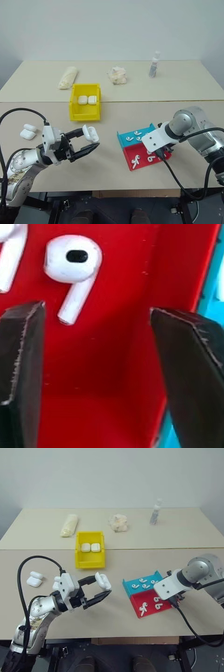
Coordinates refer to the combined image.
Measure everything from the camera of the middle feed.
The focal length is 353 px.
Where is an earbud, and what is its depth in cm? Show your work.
Location: (71, 269)
Edges: (66, 324), (75, 235)
Apparent size = √((75 − 66)² + (324 − 235)²) = 89 px
Physical size ≈ 3.0 cm
Distance = focal length × physical size ÷ apparent size = 353 × 3.0 ÷ 89 = 11.9 cm
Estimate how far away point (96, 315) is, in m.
0.124
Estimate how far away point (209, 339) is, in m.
0.078
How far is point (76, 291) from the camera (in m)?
0.117
